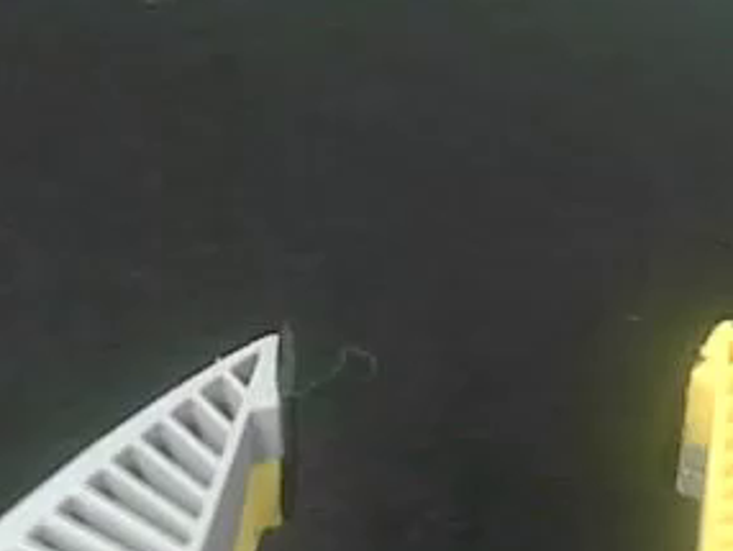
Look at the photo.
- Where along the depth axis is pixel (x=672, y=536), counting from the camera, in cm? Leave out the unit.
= 29.6
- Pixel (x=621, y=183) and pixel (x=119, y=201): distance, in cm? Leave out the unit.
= 15.7
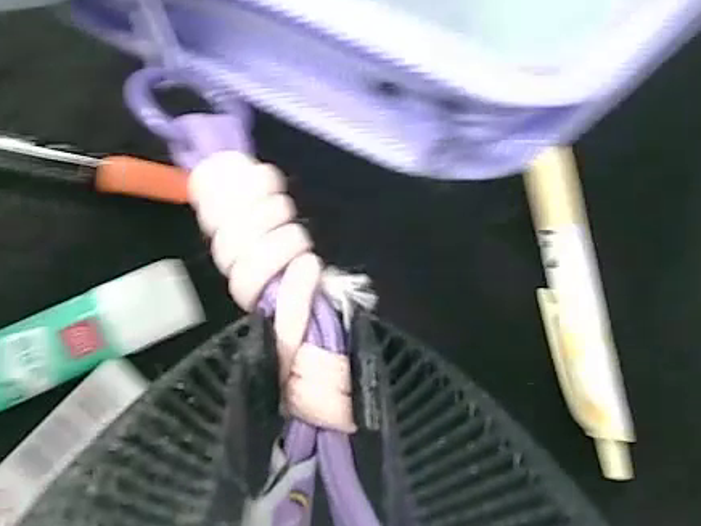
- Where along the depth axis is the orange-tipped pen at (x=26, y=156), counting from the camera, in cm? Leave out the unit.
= 21.9
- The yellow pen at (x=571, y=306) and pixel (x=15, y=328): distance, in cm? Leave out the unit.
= 15.5
